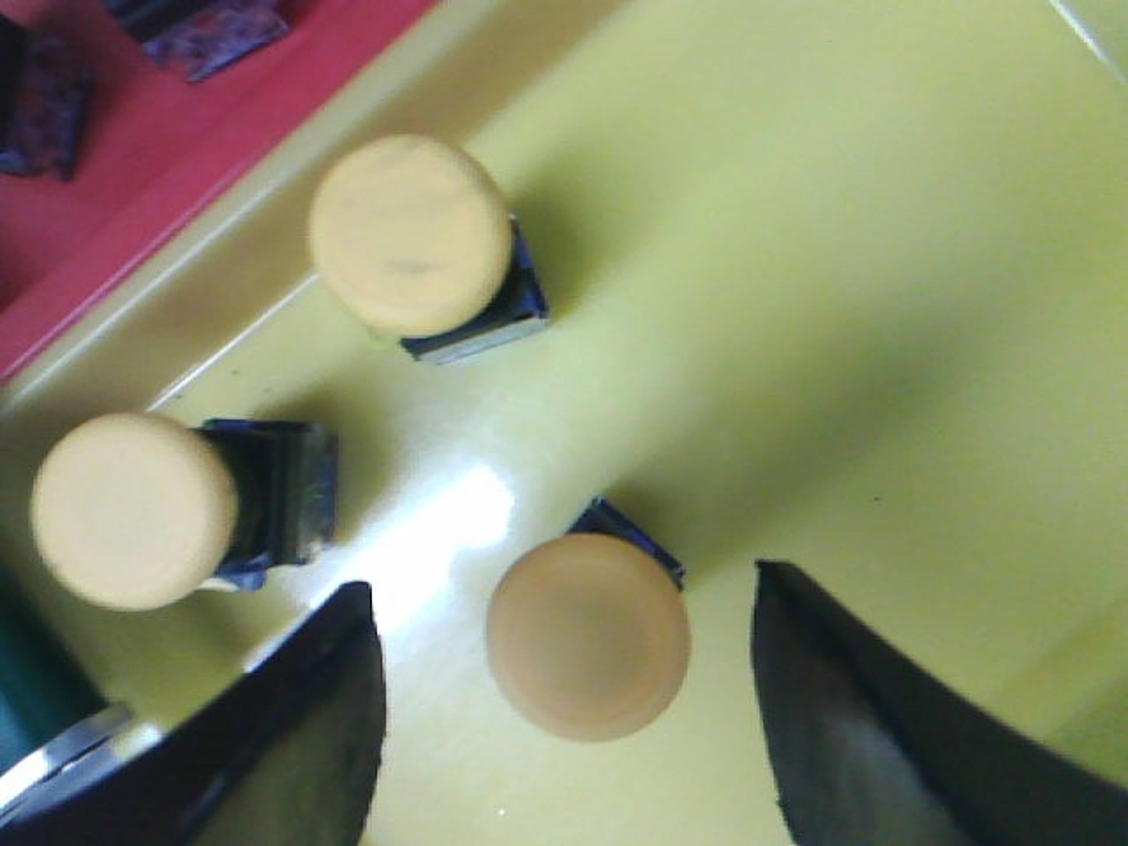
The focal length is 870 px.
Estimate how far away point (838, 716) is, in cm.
8.5
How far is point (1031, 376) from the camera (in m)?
0.224
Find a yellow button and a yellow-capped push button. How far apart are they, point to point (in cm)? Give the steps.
Yellow button: pixel (589, 624), depth ≈ 15.8 cm
Yellow-capped push button: pixel (134, 501), depth ≈ 16.4 cm
Offset in the image plane ≈ 8.8 cm
Depth offset = 16.4 - 15.8 = 0.6 cm
Straight-line distance = √(offset in the image plane² + depth offset²) = √(8.8² + 0.6²) = 8.8 cm
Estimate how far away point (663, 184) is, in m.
0.236
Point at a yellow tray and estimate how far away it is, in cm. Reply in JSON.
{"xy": [823, 228], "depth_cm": 23.1}
